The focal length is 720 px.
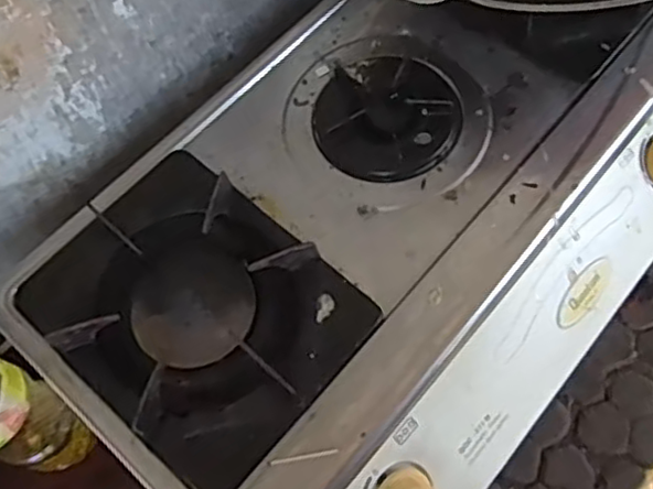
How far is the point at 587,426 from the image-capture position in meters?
1.356

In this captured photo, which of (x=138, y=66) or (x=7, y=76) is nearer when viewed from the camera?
(x=7, y=76)

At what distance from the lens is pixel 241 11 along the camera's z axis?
74.9cm

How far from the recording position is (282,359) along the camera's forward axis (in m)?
0.578

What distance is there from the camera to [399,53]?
2.308ft

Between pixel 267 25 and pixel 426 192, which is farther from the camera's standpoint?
pixel 267 25

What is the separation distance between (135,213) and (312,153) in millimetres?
163

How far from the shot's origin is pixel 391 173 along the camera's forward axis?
25.39 inches

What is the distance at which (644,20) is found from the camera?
2.118ft

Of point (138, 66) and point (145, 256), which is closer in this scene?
point (145, 256)

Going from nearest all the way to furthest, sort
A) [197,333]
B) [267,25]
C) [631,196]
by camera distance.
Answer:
[197,333] → [631,196] → [267,25]

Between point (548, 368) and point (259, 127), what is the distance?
0.350m

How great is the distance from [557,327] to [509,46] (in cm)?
27.5

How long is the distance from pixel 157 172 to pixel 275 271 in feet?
0.512

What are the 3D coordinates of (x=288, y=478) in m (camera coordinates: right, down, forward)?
(-0.025, 0.170, 0.552)

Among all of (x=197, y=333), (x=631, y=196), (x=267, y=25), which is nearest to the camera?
(x=197, y=333)

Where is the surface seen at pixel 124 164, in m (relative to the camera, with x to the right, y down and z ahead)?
(-0.206, -0.085, 0.773)

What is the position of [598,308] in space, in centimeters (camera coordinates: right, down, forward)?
(25.6, 6.1, 65.7)

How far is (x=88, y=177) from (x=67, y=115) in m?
0.083

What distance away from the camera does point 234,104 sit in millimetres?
710

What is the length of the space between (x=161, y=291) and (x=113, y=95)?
21.6cm

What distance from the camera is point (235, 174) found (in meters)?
0.672

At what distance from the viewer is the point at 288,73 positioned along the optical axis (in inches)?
28.08
